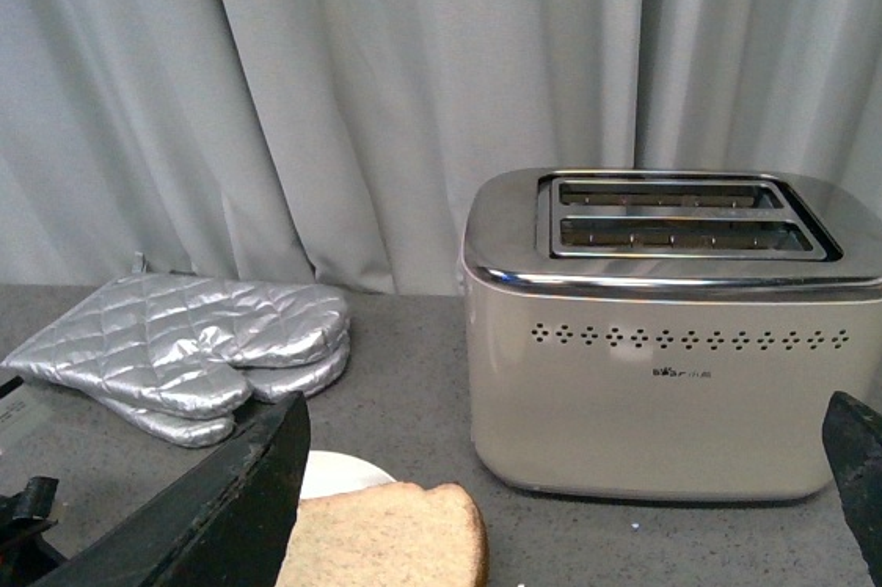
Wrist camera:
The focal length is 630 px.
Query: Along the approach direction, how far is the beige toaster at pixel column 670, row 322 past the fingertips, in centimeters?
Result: 19.3cm
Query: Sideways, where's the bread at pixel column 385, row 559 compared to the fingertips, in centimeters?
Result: left: 7.5cm
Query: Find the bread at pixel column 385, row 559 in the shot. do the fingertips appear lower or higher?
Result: higher
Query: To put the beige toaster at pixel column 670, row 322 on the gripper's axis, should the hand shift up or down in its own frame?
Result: down
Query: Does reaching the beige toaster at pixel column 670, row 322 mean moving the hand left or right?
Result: right
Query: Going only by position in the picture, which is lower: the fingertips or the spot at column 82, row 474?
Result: the spot at column 82, row 474
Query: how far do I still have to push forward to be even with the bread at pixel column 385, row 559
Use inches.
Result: 5.8in
